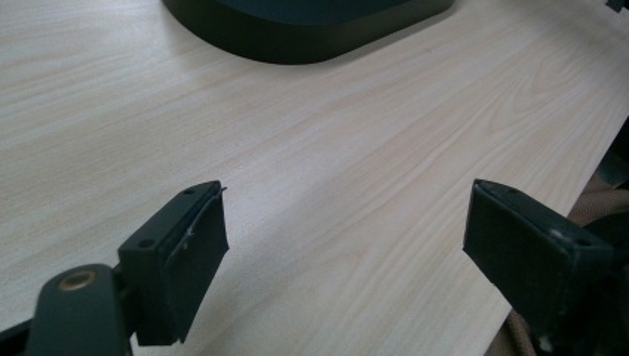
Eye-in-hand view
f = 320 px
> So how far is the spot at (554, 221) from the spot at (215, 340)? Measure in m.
about 0.116 m
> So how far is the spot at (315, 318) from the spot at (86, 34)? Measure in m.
about 0.188 m
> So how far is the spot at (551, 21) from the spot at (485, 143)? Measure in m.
about 0.244 m
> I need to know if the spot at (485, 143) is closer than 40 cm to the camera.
yes
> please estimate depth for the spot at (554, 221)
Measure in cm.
about 7.0 cm
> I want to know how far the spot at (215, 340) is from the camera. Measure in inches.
about 4.8 in
